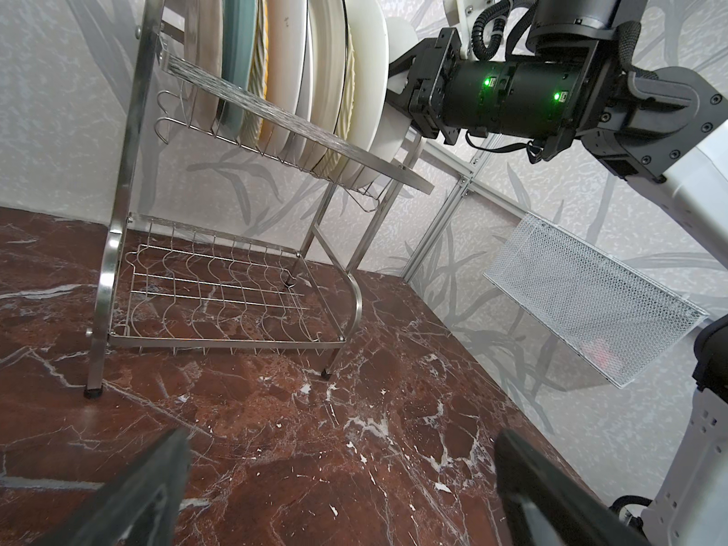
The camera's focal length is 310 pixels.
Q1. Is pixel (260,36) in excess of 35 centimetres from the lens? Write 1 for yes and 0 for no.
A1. 0

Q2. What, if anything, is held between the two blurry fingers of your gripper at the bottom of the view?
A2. Nothing

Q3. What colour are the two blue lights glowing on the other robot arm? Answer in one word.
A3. Green

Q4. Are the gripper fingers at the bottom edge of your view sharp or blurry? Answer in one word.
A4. Blurry

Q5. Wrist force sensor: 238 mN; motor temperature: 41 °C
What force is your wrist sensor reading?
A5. 238 mN

